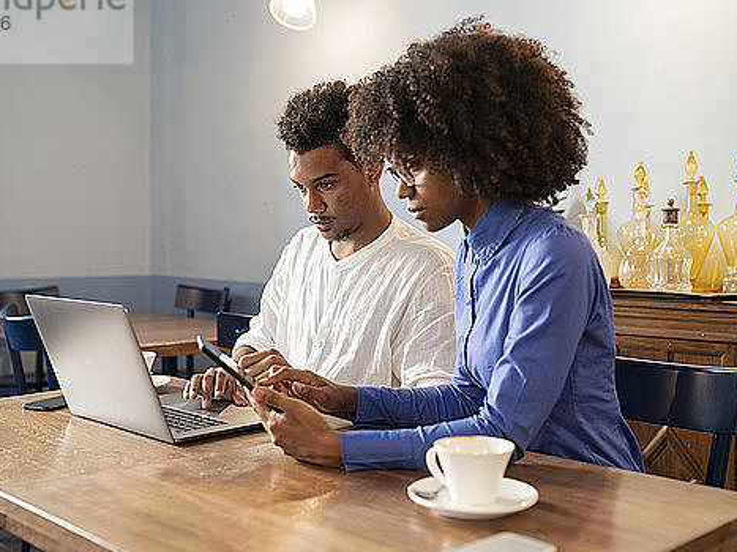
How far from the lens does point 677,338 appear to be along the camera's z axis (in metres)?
2.68

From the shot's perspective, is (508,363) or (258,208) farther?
(258,208)

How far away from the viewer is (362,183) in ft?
6.83

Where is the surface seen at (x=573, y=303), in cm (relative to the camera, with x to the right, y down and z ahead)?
(29, 4, 135)

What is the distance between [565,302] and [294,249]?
1070mm

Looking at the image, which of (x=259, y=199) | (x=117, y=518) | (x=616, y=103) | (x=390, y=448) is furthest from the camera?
(x=259, y=199)

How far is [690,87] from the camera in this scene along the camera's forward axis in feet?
10.3

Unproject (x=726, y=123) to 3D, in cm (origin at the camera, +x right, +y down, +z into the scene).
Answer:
(114, -49, 306)

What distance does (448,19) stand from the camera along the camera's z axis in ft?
12.8

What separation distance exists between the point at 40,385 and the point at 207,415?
8.61ft

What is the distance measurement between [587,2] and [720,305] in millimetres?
1356

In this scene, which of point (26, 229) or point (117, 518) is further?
point (26, 229)

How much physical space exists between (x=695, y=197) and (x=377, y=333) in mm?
1490

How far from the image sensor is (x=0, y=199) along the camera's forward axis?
500 cm

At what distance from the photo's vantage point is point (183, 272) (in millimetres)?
5325

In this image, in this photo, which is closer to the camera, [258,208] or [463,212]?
[463,212]

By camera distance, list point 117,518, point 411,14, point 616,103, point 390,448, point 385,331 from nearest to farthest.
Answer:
point 117,518 < point 390,448 < point 385,331 < point 616,103 < point 411,14

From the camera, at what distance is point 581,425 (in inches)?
56.9

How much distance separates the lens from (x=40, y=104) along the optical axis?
5084 mm

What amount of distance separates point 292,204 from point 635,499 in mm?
3604

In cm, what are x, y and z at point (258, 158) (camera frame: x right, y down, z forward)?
(-56, -59, 484)

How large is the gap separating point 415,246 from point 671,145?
149 cm

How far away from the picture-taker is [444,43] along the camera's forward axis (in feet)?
4.95
